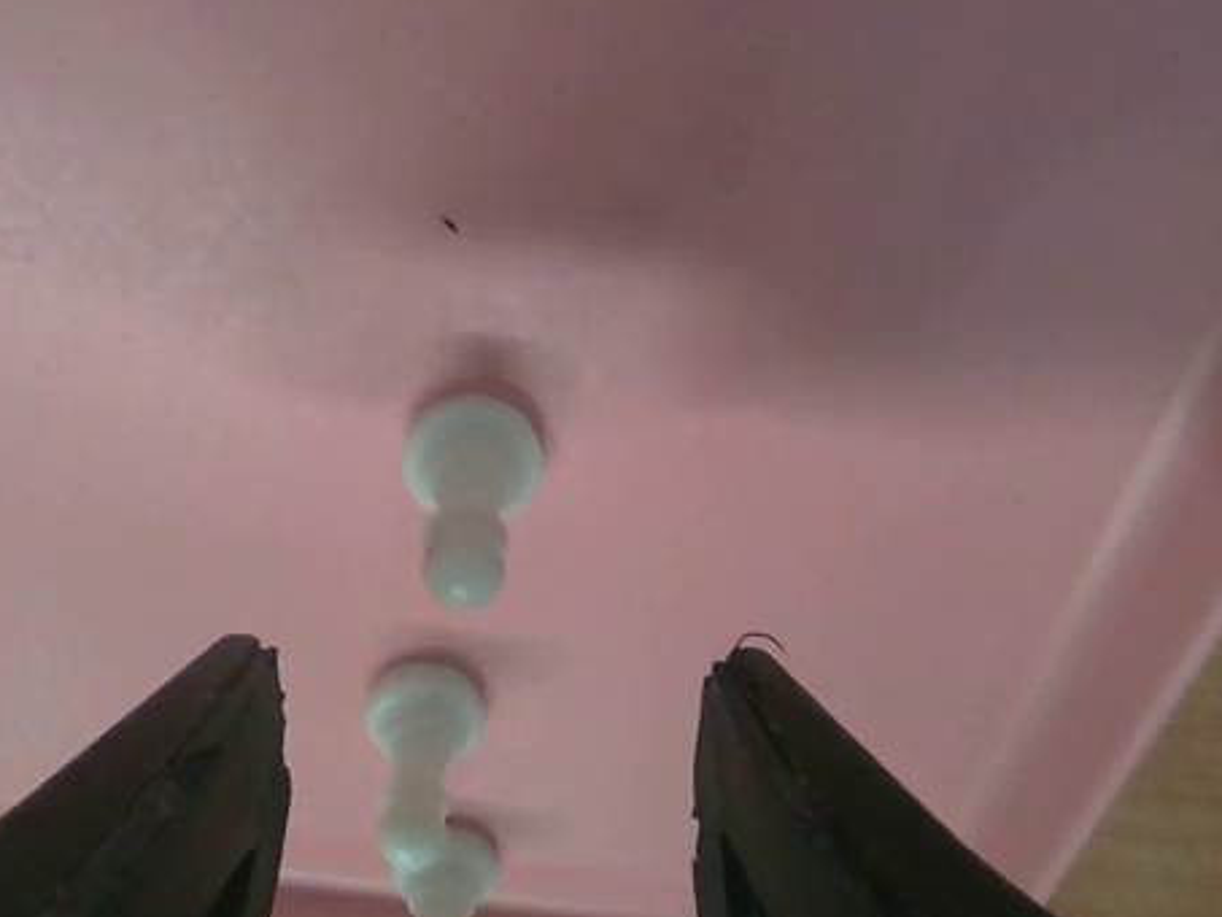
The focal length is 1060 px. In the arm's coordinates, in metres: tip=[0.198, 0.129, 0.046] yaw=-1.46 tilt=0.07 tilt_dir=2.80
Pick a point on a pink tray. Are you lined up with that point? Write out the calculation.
Pink tray: at (851, 60)
Going straight down, the gripper lands at: (511, 490)
Offset right in the image ≈ 0.031 m
Offset up in the image ≈ 0.050 m
Image right, in the arm's axes = (cos(yaw), sin(yaw)) = (cos(-1.46), sin(-1.46)) = (0.111, -0.994)
Image up, in the arm's axes = (-sin(yaw), cos(yaw)) = (0.994, 0.111)
Move = offset right · image right + offset up · image up = 0.031 · (0.111, -0.994) + 0.050 · (0.994, 0.111) = (0.053, -0.025) m
Goal = tip + move = (0.198, 0.129) + (0.053, -0.025) = (0.251, 0.104) m
Length of the move = √(0.053² + (-0.025)²) = 0.059 m
Lined up (within 0.02 m)? 0.059 ≥ 0.02, so no
